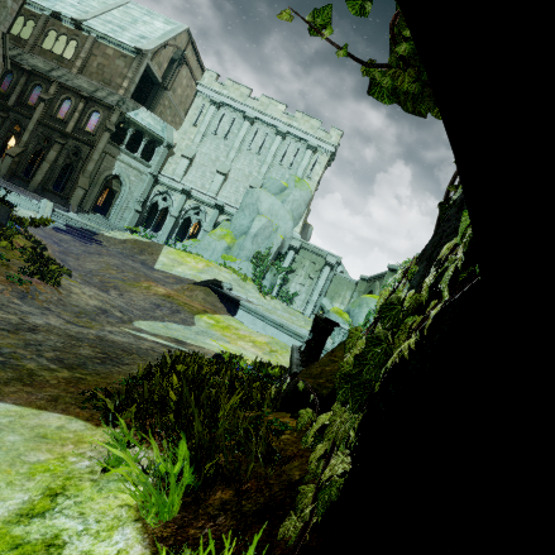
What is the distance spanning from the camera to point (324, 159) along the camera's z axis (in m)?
37.2

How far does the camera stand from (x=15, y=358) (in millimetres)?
5350

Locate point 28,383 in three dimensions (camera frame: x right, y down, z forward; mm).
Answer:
(-2643, 1135, 4577)

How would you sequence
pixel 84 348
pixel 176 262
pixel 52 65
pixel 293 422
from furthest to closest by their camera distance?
pixel 52 65 → pixel 176 262 → pixel 84 348 → pixel 293 422

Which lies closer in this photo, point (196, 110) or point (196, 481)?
point (196, 481)

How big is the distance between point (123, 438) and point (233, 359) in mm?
6834

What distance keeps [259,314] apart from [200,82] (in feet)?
94.7

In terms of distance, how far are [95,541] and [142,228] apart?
36.9 m

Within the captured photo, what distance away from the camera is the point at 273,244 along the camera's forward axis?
1347 inches

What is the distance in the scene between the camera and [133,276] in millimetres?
19714

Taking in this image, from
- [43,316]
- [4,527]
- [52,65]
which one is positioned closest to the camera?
[4,527]

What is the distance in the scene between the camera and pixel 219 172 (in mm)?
36796

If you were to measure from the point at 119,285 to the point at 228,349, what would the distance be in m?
7.17

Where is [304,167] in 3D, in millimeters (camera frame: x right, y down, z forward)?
(2566, -10111, 37017)

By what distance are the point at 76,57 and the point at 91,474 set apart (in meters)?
41.5

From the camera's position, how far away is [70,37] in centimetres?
3596

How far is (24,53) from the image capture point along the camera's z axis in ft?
117

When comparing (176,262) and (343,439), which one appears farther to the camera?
(176,262)

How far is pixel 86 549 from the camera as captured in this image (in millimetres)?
2366

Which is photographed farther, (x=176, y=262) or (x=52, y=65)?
(x=52, y=65)

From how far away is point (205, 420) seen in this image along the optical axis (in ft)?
11.1

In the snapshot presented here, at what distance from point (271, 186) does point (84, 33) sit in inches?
797

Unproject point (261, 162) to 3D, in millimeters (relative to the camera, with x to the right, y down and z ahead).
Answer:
(-1359, -10591, 37422)
